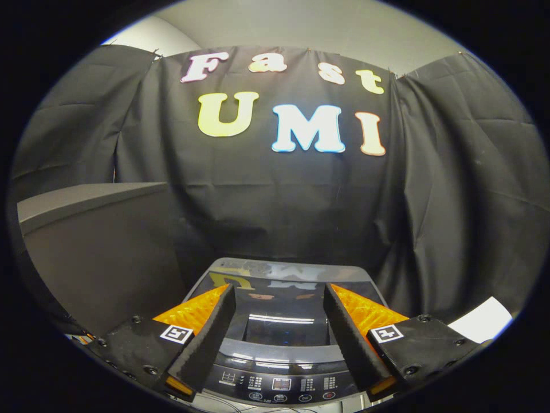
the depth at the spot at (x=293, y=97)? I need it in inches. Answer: About 33.1 in.
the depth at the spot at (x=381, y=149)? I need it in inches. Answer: About 34.4 in.
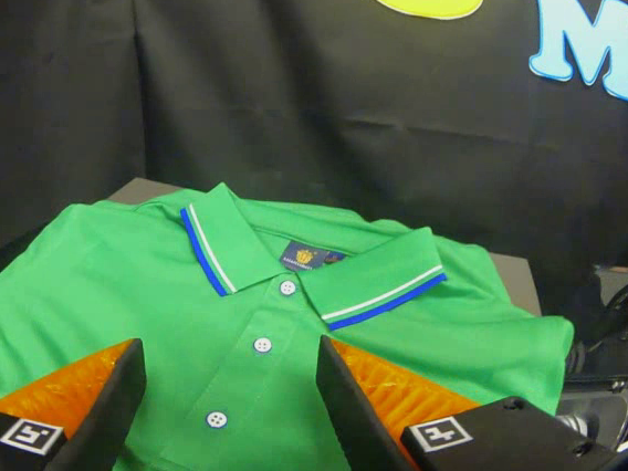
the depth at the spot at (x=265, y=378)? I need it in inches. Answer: About 6.6 in.
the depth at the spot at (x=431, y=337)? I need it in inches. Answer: About 7.8 in.
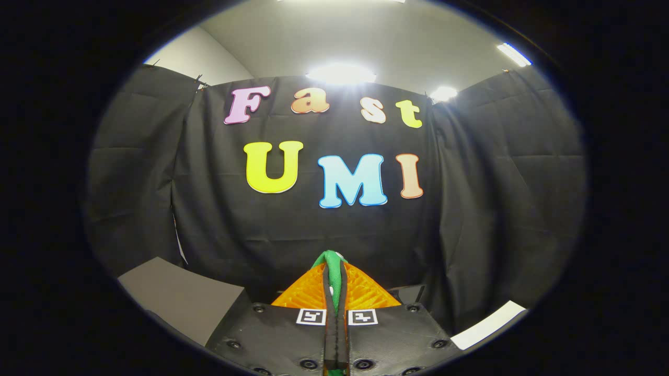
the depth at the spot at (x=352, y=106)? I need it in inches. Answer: About 36.7 in.
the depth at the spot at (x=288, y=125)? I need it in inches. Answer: About 34.5 in.
